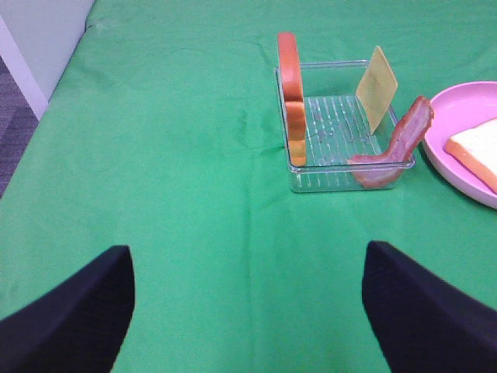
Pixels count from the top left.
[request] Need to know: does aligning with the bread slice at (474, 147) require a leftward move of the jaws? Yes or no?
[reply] no
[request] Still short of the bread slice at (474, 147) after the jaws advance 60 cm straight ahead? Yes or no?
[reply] no
